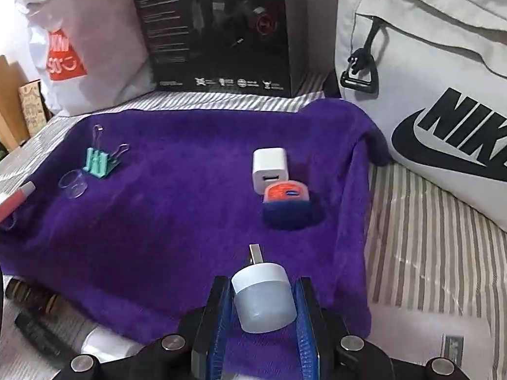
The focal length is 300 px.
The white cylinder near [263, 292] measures 2.2cm across.
